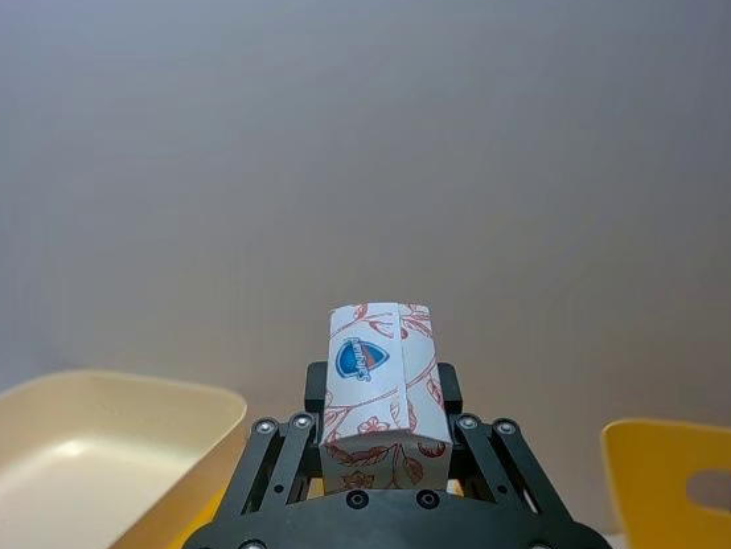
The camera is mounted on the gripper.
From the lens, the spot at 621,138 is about 35.2 cm away.
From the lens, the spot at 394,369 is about 15.5 cm away.
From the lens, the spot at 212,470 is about 38.3 cm away.
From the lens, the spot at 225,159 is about 43.7 cm away.
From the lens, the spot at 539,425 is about 41.2 cm away.
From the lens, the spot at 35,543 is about 39.1 cm away.
